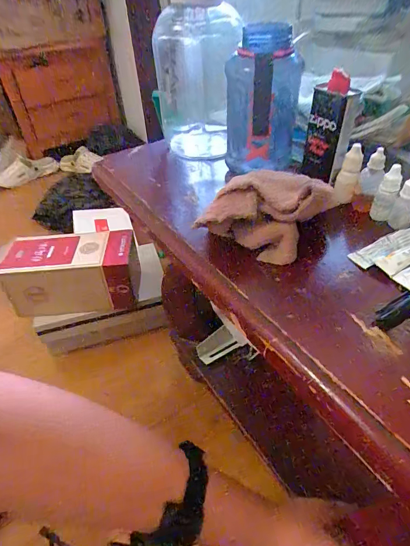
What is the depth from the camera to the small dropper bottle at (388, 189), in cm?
37.2
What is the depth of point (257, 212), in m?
0.314
